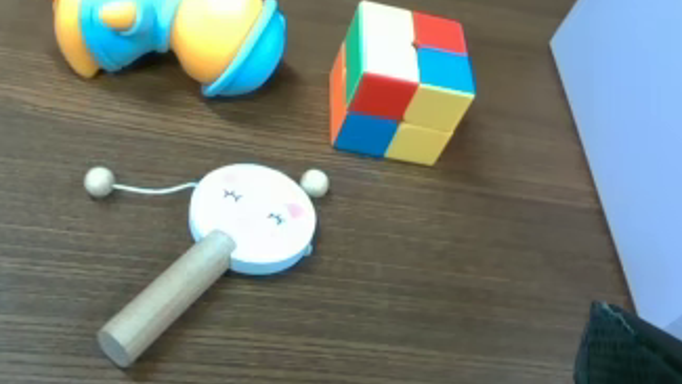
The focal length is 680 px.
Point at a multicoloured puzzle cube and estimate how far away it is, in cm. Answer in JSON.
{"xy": [401, 80], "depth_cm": 28.2}
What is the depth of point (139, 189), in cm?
27.0
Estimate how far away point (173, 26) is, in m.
0.300
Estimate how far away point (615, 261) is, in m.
0.299
